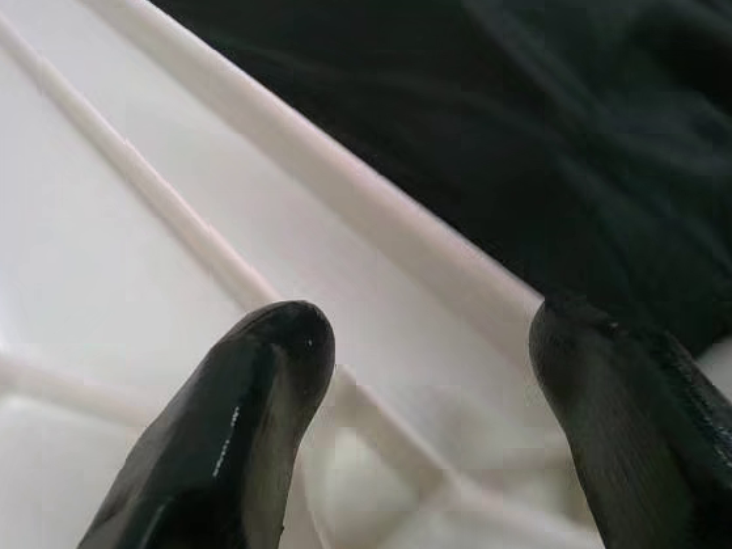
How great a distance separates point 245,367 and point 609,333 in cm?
5.1

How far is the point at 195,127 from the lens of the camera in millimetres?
200

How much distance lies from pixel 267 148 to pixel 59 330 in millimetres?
89

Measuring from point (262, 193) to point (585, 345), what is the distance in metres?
0.124

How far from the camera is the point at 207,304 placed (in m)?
0.146

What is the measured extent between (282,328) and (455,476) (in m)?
0.056

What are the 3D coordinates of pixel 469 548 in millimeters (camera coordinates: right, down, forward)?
(20, 54, 104)

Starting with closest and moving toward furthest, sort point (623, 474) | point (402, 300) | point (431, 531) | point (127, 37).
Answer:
1. point (623, 474)
2. point (431, 531)
3. point (402, 300)
4. point (127, 37)

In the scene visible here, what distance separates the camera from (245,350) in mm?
75

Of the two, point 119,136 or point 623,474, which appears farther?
point 119,136

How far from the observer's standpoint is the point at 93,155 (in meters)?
0.192

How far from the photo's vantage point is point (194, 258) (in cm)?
15.7

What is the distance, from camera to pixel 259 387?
6.9 cm

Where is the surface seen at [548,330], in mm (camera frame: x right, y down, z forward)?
(32, 10, 93)

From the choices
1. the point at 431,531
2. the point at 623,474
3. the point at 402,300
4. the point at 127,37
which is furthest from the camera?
the point at 127,37

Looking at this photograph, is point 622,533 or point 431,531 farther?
point 431,531

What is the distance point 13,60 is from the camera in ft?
0.762

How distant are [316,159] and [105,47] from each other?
12.9 cm

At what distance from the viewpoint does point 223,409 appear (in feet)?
0.207

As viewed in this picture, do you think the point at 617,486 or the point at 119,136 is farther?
the point at 119,136

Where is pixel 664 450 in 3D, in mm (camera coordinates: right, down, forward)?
(34, 20, 59)

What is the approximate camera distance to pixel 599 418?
0.243 feet
